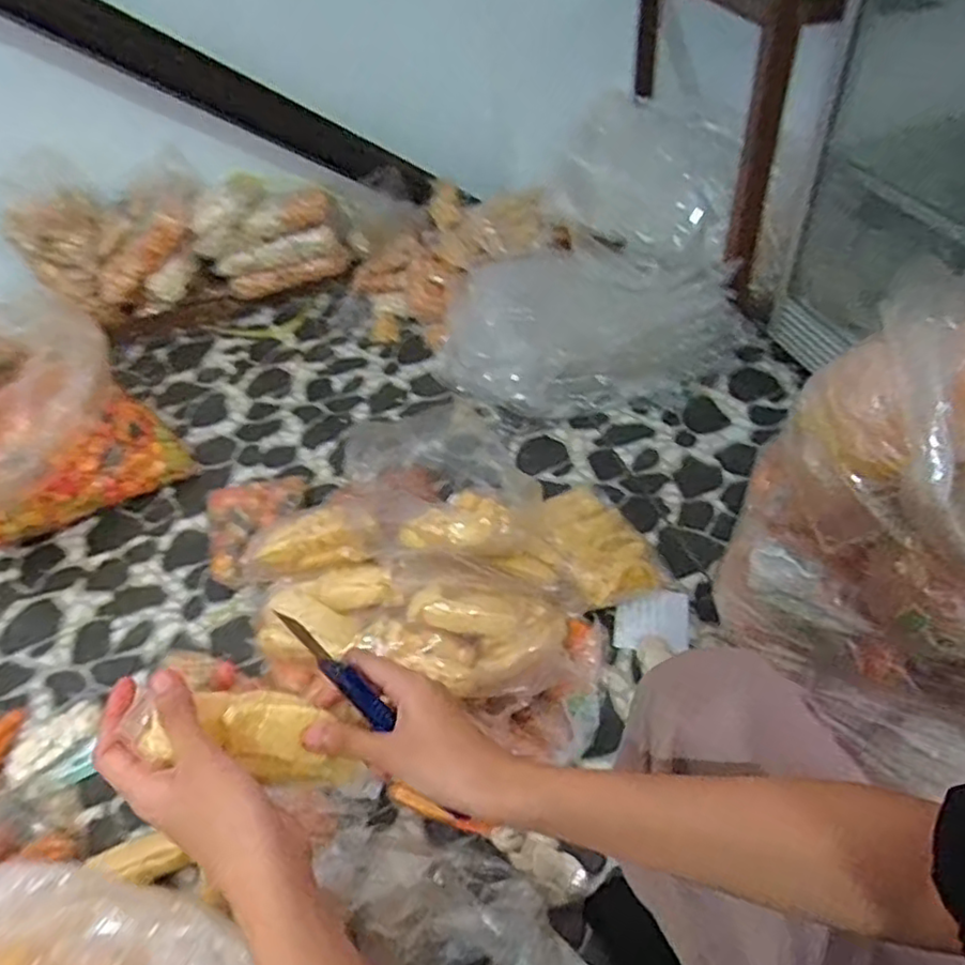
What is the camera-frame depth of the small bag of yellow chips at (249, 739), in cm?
36.8
